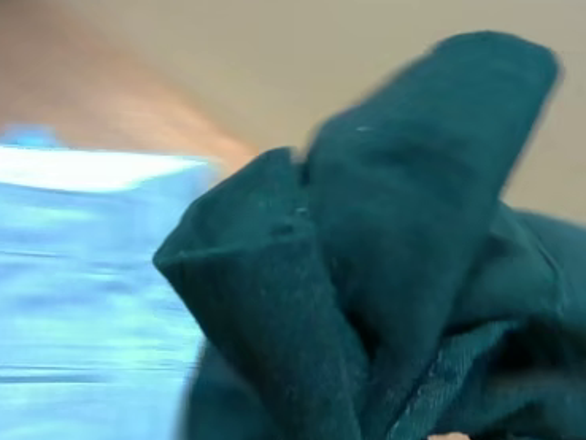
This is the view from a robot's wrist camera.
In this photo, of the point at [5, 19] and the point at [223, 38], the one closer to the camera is the point at [223, 38].
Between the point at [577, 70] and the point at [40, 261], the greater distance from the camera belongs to the point at [40, 261].
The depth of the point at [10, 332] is 341 millimetres.
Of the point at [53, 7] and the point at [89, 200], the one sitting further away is the point at [53, 7].
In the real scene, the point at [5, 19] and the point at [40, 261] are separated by 240 millimetres, point to point.
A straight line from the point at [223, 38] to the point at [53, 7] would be 180 millimetres long.
